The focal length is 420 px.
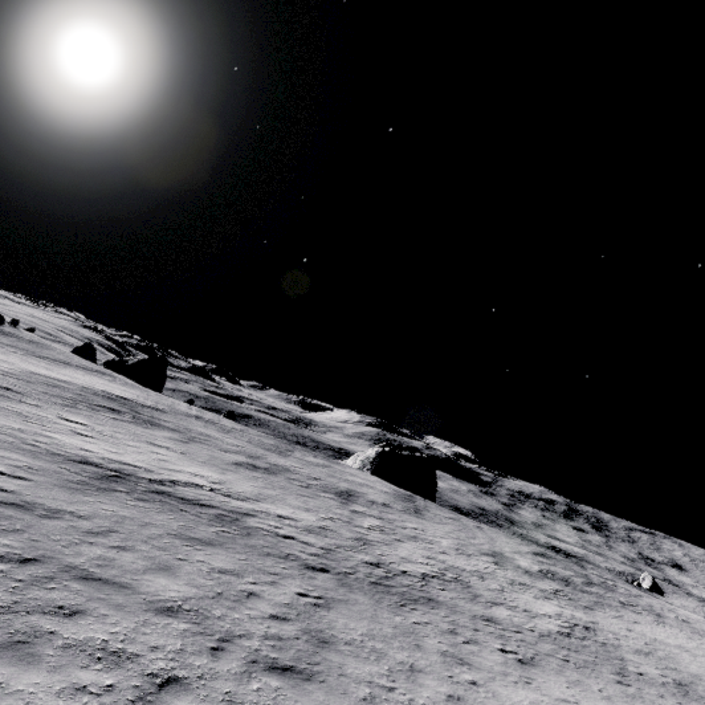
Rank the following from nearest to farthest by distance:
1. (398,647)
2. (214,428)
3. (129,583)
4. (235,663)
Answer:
(235,663), (129,583), (398,647), (214,428)

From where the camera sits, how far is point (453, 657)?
36.9 ft

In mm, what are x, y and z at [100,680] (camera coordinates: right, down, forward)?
(-3546, 4623, 6017)

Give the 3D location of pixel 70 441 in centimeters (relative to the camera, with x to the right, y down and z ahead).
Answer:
(-1257, 405, 1892)

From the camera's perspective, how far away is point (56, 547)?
30.2 ft

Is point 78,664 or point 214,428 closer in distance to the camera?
point 78,664

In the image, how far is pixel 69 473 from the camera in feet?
47.4

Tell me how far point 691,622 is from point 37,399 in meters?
46.4

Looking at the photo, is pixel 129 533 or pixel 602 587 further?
pixel 602 587

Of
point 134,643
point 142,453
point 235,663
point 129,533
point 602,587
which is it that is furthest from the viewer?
point 602,587

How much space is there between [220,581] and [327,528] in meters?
10.6

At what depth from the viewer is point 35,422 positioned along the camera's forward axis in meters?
20.2

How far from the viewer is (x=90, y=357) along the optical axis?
69997 mm

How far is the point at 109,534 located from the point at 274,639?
17.0 ft

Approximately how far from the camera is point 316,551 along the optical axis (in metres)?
16.0

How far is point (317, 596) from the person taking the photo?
1187cm

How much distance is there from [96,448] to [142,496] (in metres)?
6.24

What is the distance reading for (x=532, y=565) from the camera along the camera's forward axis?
31432 millimetres

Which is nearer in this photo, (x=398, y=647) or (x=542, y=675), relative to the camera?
(x=398, y=647)

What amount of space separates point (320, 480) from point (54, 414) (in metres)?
20.1

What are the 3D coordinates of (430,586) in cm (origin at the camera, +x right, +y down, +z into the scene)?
(308, 937, 1709)

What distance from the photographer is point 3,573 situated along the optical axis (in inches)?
300

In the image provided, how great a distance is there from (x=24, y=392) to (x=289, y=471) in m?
19.0
